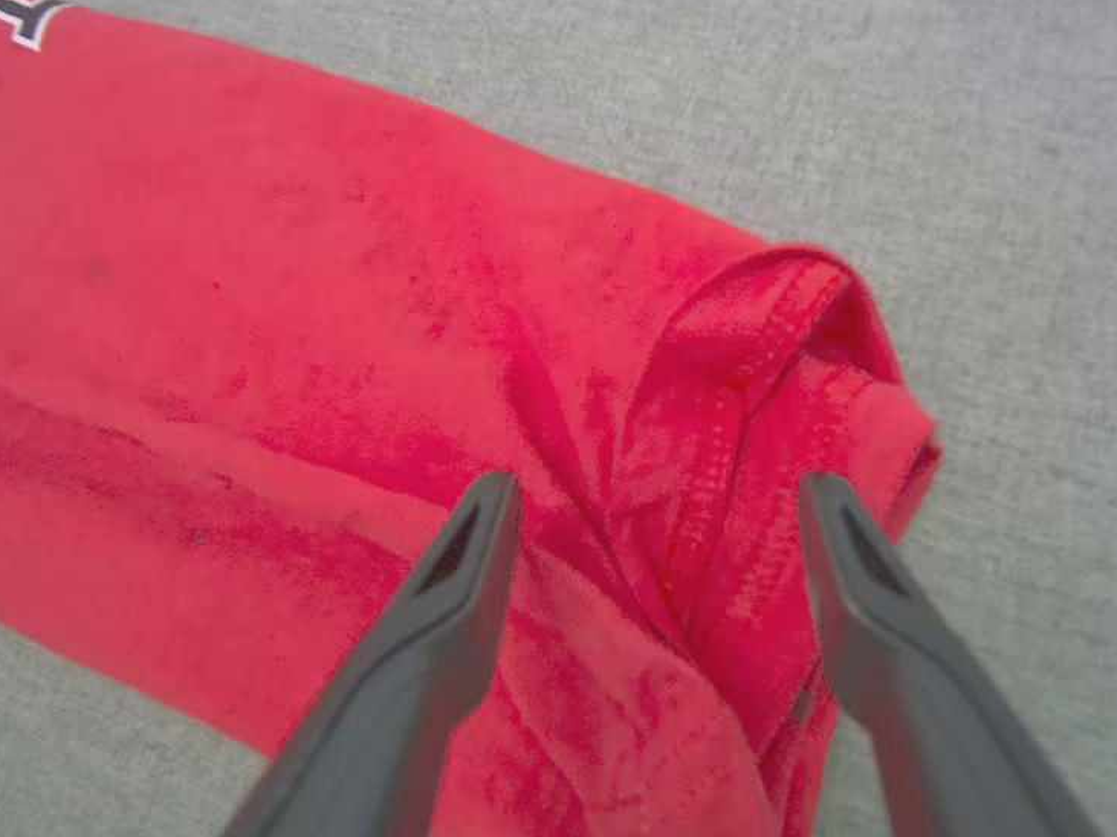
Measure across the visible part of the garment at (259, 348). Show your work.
Physical span ≈ 13.4 cm
Edges: (136, 687), (357, 83)
Apparent span = √((357 − 136)² + (687 − 83)²) = 643 px
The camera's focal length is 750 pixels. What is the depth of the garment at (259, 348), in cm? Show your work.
Depth = focal length × physical span ÷ apparent span = 750 × 13.4 ÷ 643 = 15.6 cm
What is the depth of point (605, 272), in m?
0.13
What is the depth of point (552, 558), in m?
0.12
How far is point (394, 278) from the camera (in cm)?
14.3
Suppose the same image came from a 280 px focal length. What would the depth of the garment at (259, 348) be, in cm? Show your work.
Depth = focal length × physical span ÷ apparent span = 280 × 13.4 ÷ 643 = 5.8 cm
